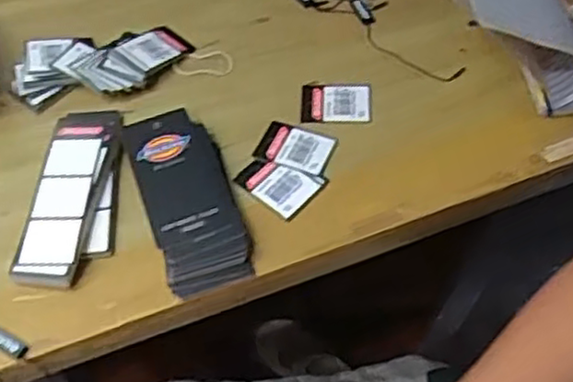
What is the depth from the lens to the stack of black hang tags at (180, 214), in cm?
46.7
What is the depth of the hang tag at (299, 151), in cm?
49.5
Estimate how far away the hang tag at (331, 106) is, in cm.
51.6
